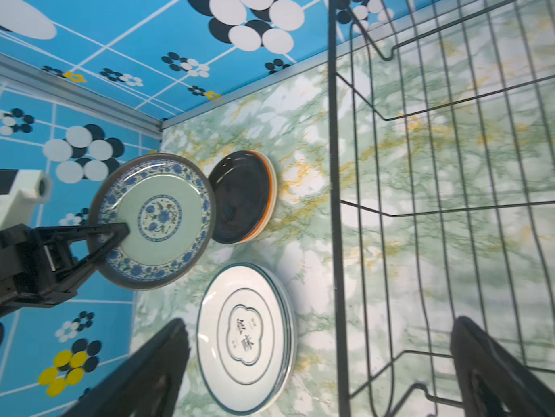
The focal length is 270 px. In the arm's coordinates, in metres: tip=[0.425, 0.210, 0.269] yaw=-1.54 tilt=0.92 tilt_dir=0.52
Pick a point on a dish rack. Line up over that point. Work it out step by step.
Dish rack: pixel (507, 94)
Where the gripper would land: (433, 294)
Offset right in the image ≈ 0.102 m
Offset up in the image ≈ 0.201 m
Image right, in the arm's axes = (cos(yaw), sin(yaw)) = (cos(-1.54), sin(-1.54)) = (0.031, -1.000)
Image up, in the arm's axes = (-sin(yaw), cos(yaw)) = (1.000, 0.031)
Move = offset right × image right + offset up × image up = 0.102 × (0.031, -1.000) + 0.201 × (1.000, 0.031) = (0.204, -0.096) m
Target = tip + move = (0.425, 0.210) + (0.204, -0.096) = (0.629, 0.114) m
Length of the move = √(0.204² + (-0.096)²) = 0.225 m
Lined up before the move (within 0.02 m)? 0.225 ≥ 0.02, so no
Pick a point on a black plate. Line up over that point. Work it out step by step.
Black plate: pixel (238, 178)
Where the gripper would land: (433, 294)
Offset right in the image ≈ -0.287 m
Offset up in the image ≈ 0.165 m
Image right, in the arm's axes = (cos(yaw), sin(yaw)) = (cos(-1.54), sin(-1.54)) = (0.031, -1.000)
Image up, in the arm's axes = (-sin(yaw), cos(yaw)) = (1.000, 0.031)
Move = offset right × image right + offset up × image up = -0.287 × (0.031, -1.000) + 0.165 × (1.000, 0.031) = (0.156, 0.292) m
Target = tip + move = (0.425, 0.210) + (0.156, 0.292) = (0.581, 0.502) m
Length of the move = √(0.156² + 0.292²) = 0.331 m
Lined up before the move (within 0.02 m)? 0.331 ≥ 0.02, so no
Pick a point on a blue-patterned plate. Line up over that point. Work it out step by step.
Blue-patterned plate: pixel (155, 195)
Where the gripper would land: (433, 294)
Offset right in the image ≈ -0.302 m
Offset up in the image ≈ 0.108 m
Image right, in the arm's axes = (cos(yaw), sin(yaw)) = (cos(-1.54), sin(-1.54)) = (0.031, -1.000)
Image up, in the arm's axes = (-sin(yaw), cos(yaw)) = (1.000, 0.031)
Move = offset right × image right + offset up × image up = -0.302 × (0.031, -1.000) + 0.108 × (1.000, 0.031) = (0.099, 0.305) m
Target = tip + move = (0.425, 0.210) + (0.099, 0.305) = (0.524, 0.515) m
Length of the move = √(0.099² + 0.305²) = 0.321 m
Lined up before the move (within 0.02 m)? 0.321 ≥ 0.02, so no
